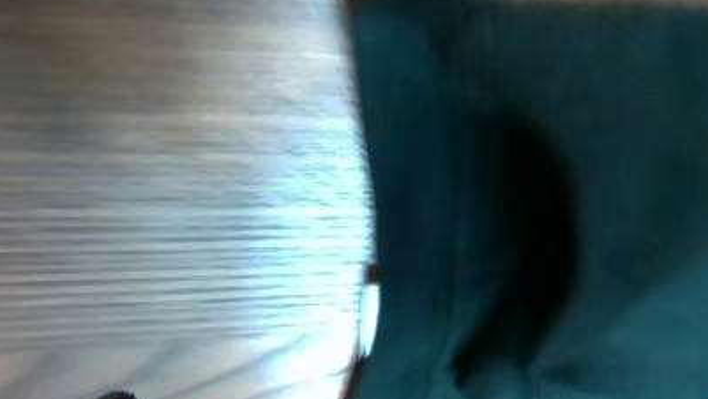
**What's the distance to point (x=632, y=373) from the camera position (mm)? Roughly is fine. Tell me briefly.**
Roughly 140 mm from the viewpoint.

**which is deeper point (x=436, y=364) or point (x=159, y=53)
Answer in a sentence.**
It would be point (x=436, y=364).

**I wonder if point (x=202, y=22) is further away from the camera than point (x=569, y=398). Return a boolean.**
false

